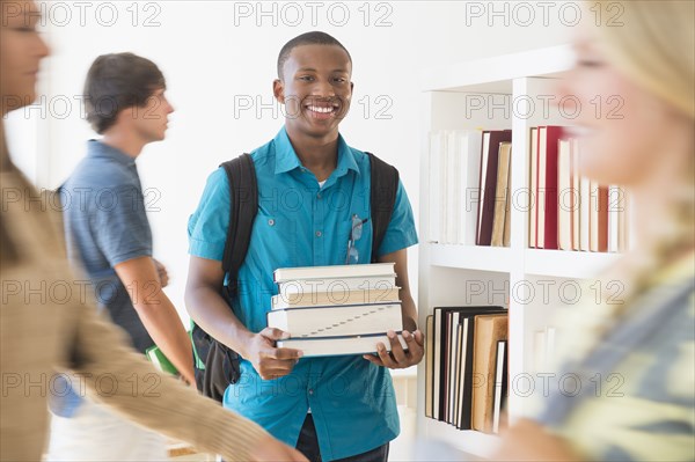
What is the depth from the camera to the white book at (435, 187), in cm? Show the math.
Opposite edges: (436, 131), (434, 242)
Actual span across the line of sight ≈ 33.2 cm
Span in pixels = √((436 - 434)² + (242 - 131)²) = 111 px
Focal length ≈ 930 px
Depth = focal length × actual span / span in pixels = 930 × 33.2 / 111 = 278.2 cm
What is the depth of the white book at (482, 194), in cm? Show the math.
Opposite edges: (486, 131), (479, 245)
Actual span across the line of sight ≈ 32.6 cm
Span in pixels = √((486 - 479)² + (245 - 131)²) = 114 px
Depth = focal length × actual span / span in pixels = 930 × 32.6 / 114 = 265.9 cm
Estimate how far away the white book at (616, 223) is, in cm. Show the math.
Opposite edges: (617, 186), (616, 252)
Actual span across the line of sight ≈ 16.2 cm
Span in pixels = √((617 - 616)² + (252 - 186)²) = 66 px
Depth = focal length × actual span / span in pixels = 930 × 16.2 / 66 = 228.3 cm
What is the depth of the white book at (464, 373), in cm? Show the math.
Opposite edges: (466, 317), (463, 430)
Actual span across the line of sight ≈ 32.8 cm
Span in pixels = √((466 - 463)² + (430 - 317)²) = 113 px
Depth = focal length × actual span / span in pixels = 930 × 32.8 / 113 = 269.9 cm
